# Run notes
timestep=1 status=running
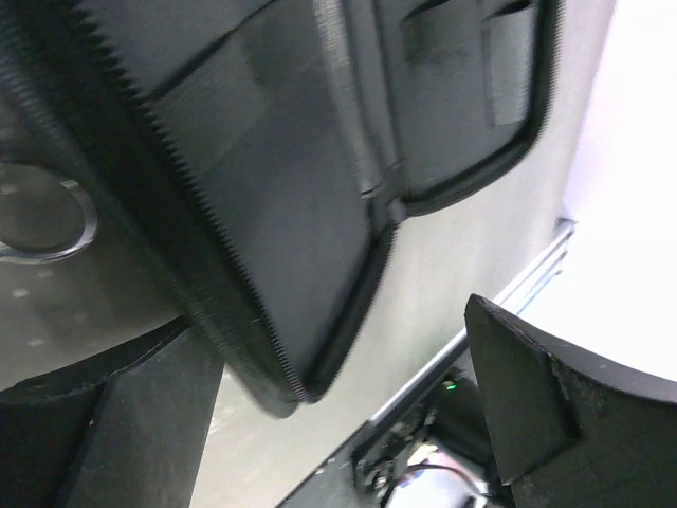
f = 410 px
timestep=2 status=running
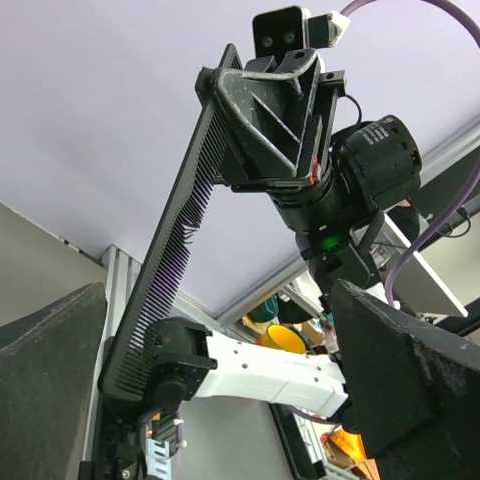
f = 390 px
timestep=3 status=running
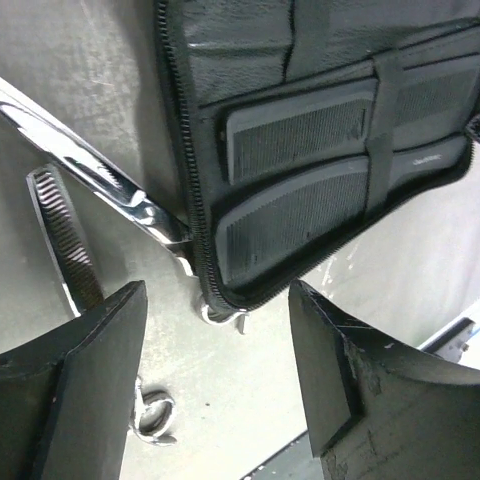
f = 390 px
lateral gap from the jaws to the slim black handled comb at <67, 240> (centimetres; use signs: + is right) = -5.0
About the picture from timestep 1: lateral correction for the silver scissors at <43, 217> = left
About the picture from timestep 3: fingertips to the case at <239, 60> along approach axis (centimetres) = 4.8
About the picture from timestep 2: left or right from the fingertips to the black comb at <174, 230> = left
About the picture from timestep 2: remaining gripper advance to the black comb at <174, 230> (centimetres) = 3.2
